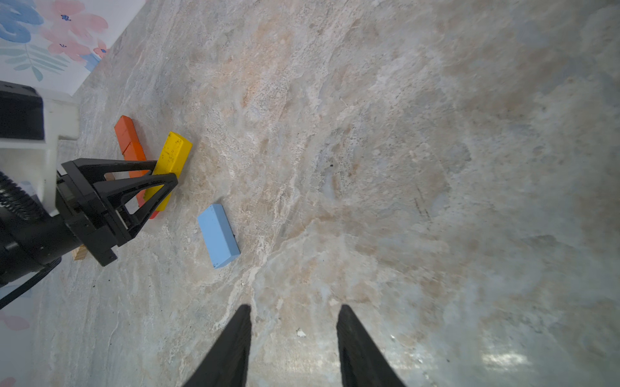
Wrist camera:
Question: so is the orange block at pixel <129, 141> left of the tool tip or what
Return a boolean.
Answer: True

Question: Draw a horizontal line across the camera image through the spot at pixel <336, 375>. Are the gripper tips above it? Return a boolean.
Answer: True.

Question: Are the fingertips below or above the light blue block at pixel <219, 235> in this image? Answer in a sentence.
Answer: The fingertips appear below the light blue block at pixel <219, 235> in the image.

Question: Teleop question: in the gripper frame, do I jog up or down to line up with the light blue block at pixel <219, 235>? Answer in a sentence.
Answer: For pointing at the light blue block at pixel <219, 235>, the required vertical shift in the gripper frame is down.

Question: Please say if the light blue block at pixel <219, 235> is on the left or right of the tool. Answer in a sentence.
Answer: Relative to the end effector, the light blue block at pixel <219, 235> falls on the left.

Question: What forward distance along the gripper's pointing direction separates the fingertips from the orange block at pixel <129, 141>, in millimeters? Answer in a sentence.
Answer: The along-axis distance from the fingertips to the orange block at pixel <129, 141> works out to 277 mm.

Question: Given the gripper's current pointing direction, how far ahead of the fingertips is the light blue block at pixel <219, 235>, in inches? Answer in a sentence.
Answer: The gripper's remaining advance to be level with the light blue block at pixel <219, 235> is 5.0 in.

